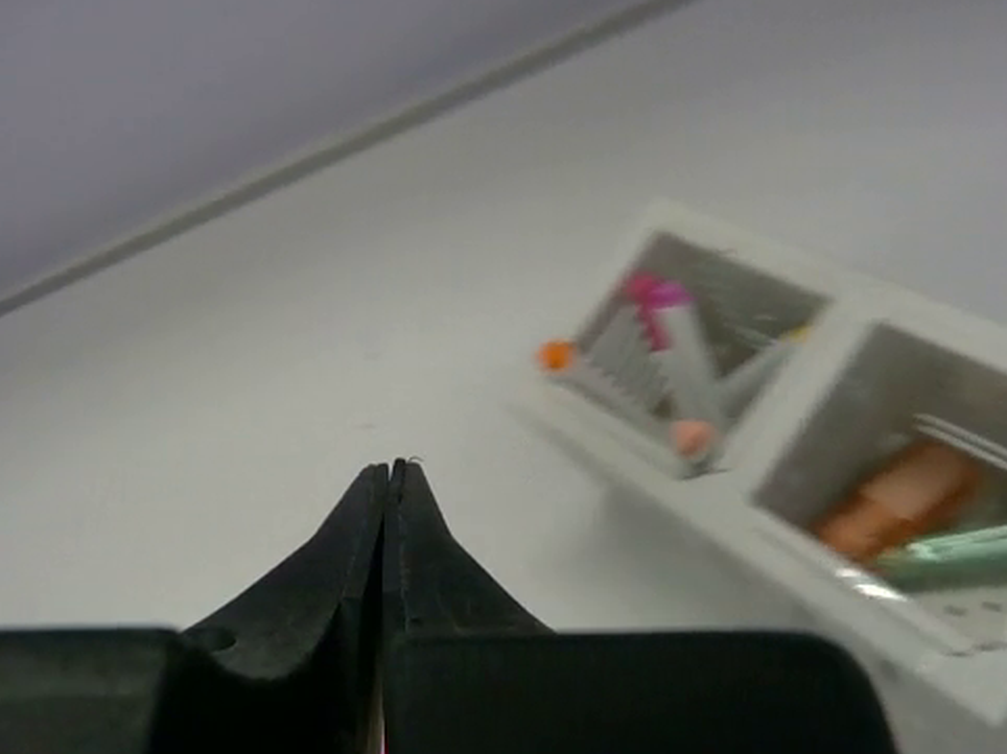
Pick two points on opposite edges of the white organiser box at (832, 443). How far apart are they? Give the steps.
Actual span ≈ 10.5 cm
Endpoints: (769, 581), (904, 291)
Span in pixels = √((904 − 769)² + (581 − 291)²) = 320 px
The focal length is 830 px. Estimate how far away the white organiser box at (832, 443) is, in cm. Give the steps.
Depth = focal length × actual span ÷ span in pixels = 830 × 10.5 ÷ 320 = 27.2 cm
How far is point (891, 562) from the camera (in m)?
0.305
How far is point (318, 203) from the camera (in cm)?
63.8
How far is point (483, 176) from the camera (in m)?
0.567
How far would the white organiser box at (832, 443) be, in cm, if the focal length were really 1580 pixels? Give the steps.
Depth = focal length × actual span ÷ span in pixels = 1580 × 10.5 ÷ 320 = 51.8 cm
